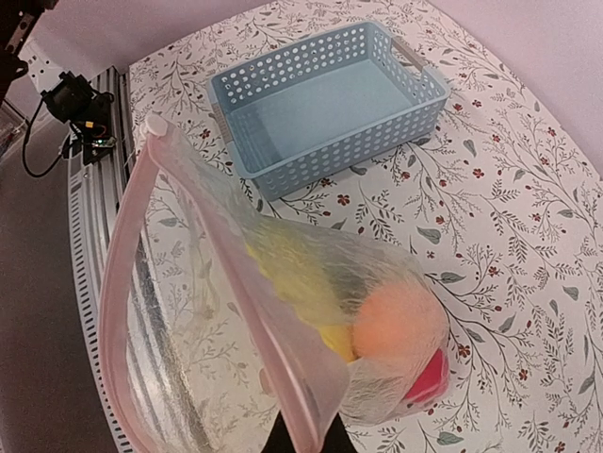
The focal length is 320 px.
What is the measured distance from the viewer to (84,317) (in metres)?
0.397

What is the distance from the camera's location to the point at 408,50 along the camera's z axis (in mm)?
404

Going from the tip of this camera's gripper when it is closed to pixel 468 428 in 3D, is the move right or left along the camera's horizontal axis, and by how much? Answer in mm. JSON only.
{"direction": "right", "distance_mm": 190}

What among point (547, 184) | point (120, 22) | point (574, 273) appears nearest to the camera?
point (574, 273)

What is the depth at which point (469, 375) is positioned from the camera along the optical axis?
310 millimetres

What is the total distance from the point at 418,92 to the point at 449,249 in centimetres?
23.2

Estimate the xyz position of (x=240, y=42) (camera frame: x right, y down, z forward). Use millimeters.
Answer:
(-130, -379, 591)

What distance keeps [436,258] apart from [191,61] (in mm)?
595

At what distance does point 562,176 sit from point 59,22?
3.396 feet

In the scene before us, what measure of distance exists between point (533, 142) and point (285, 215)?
0.415 metres

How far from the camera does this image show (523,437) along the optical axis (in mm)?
265

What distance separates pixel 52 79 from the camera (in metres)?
0.396

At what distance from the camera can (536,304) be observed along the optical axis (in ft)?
1.070

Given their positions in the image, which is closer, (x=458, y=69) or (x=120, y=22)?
(x=458, y=69)

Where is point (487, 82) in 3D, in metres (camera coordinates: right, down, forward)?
(0.332, -0.254, 0.473)

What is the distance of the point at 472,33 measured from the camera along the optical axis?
1.744 feet

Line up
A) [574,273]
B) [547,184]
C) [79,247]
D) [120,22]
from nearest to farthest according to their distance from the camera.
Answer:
[574,273] → [547,184] → [79,247] → [120,22]

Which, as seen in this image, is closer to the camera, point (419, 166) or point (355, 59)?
point (419, 166)

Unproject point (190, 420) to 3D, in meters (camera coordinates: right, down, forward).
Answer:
(-0.138, 0.241, 0.329)

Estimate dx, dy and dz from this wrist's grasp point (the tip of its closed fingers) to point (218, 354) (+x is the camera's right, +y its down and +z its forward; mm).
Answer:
(-104, 105, 266)

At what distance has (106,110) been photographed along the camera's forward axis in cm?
55.9

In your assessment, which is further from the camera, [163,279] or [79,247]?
[79,247]

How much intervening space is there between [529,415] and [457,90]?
19.72 inches

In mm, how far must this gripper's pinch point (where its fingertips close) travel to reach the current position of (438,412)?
303

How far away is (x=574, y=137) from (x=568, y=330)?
1.119 feet

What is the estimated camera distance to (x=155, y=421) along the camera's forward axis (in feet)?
1.081

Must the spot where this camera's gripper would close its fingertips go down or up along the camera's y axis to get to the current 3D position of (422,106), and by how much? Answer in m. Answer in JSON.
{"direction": "up", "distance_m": 0.197}
